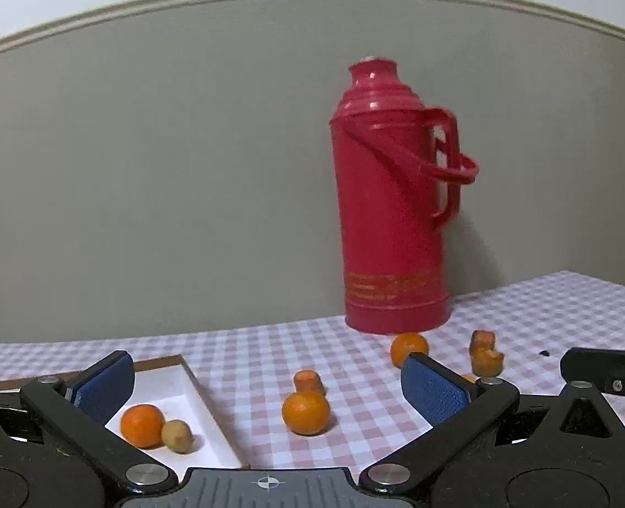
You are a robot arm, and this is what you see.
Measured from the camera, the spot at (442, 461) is 0.066 meters away.
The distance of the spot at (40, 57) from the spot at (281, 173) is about 0.487 meters.
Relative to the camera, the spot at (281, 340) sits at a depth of 0.551 meters.
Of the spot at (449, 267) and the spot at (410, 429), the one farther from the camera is the spot at (449, 267).
